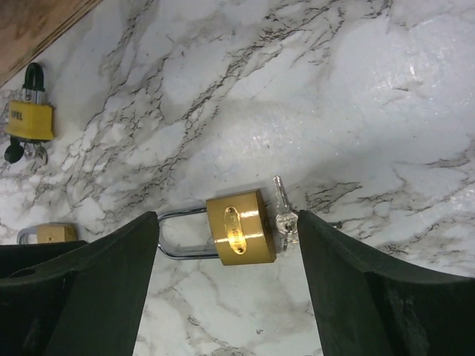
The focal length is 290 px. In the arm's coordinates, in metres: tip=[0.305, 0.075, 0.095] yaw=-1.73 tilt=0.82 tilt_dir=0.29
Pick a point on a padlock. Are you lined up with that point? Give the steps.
Padlock: pixel (238, 218)
Spot straight below the gripper: (276, 189)
Gap right in the picture ≈ -0.026 m
Gap up in the picture ≈ -0.021 m
Picture right, in the arm's axes = (cos(yaw), sin(yaw)) = (cos(-1.73), sin(-1.73)) = (-0.159, -0.987)
Picture up, in the arm's axes = (-sin(yaw), cos(yaw)) = (0.987, -0.159)
Move = gap right × picture right + gap up × picture up = -0.026 × (-0.159, -0.987) + (-0.021) × (0.987, -0.159) = (-0.017, 0.029) m
Target = tip + move = (0.305, 0.075) + (-0.017, 0.029) = (0.288, 0.104) m
Length of the move = √((-0.017)² + 0.029²) = 0.034 m
Lined up (within 0.02 m)? 0.034 ≥ 0.02, so no
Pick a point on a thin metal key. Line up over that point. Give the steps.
Thin metal key: pixel (286, 219)
Spot straight below the gripper: (276, 189)
Gap right in the picture ≈ 0.007 m
Gap up in the picture ≈ -0.023 m
Picture right, in the arm's axes = (cos(yaw), sin(yaw)) = (cos(-1.73), sin(-1.73)) = (-0.159, -0.987)
Picture up, in the arm's axes = (-sin(yaw), cos(yaw)) = (0.987, -0.159)
Move = gap right × picture right + gap up × picture up = 0.007 × (-0.159, -0.987) + (-0.023) × (0.987, -0.159) = (-0.024, -0.003) m
Target = tip + move = (0.305, 0.075) + (-0.024, -0.003) = (0.281, 0.072) m
Length of the move = √((-0.024)² + (-0.003)²) = 0.024 m
Lined up to begin with (within 0.02 m)? 0.024 ≥ 0.02, so no
